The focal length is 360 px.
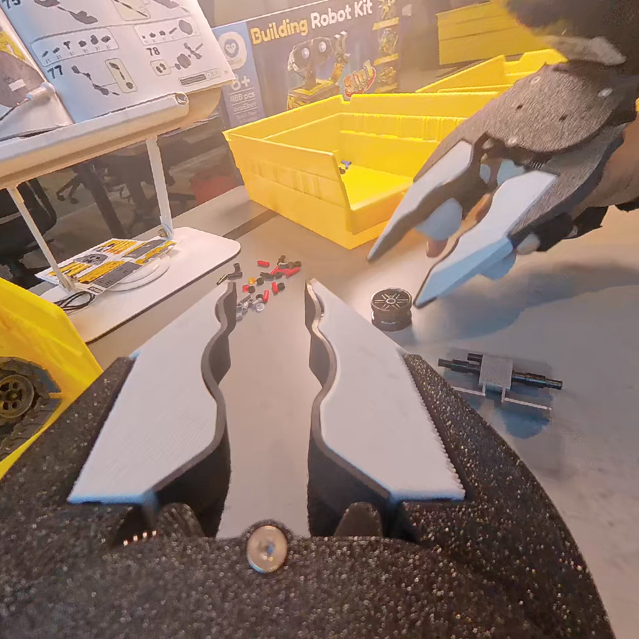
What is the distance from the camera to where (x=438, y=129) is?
46.3cm

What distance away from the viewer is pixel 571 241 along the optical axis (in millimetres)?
346

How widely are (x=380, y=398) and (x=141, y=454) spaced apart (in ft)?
0.17

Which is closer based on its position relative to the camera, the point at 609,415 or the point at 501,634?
the point at 501,634

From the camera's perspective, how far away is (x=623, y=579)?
0.504 ft

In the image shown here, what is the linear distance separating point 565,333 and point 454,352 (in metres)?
0.07

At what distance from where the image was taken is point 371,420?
0.08 meters

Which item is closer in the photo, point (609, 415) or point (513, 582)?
point (513, 582)

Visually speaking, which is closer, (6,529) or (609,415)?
(6,529)

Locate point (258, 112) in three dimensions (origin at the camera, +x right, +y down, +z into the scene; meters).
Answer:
(-0.106, -0.340, 0.581)

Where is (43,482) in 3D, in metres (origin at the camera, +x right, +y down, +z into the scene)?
(-0.050, 0.029, 0.059)

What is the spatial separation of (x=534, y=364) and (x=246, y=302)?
226 mm

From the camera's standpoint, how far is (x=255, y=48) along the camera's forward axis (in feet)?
1.75

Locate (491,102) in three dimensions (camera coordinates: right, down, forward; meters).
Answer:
(0.113, -0.146, 0.259)

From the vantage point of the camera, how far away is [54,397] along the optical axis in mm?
258

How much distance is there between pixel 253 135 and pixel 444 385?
21.82 inches

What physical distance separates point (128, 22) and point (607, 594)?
1.659 ft

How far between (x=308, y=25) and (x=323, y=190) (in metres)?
0.36

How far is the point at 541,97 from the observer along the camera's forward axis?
23.7 cm

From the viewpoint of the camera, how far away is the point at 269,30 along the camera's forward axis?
529 mm

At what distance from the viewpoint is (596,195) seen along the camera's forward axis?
0.814 ft
